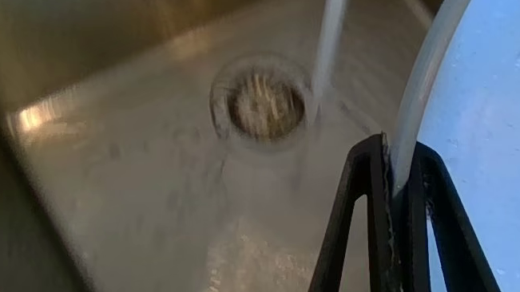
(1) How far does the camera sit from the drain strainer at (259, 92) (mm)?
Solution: 568
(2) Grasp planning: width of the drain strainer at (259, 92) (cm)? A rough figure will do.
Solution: 10
